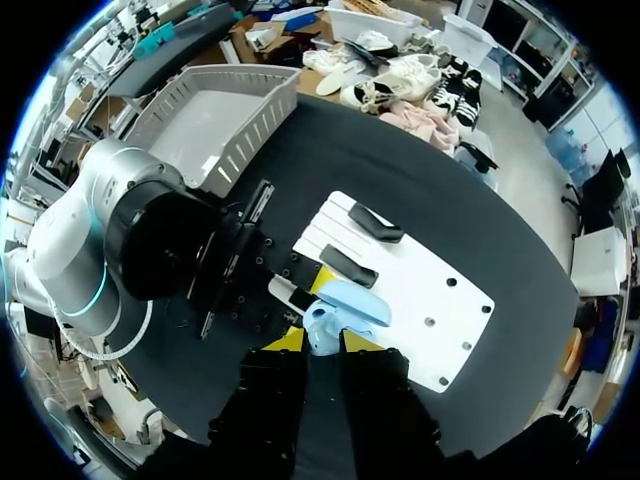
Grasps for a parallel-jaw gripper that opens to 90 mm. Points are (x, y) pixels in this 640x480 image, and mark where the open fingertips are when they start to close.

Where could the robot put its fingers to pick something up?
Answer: [[363, 241], [381, 215]]

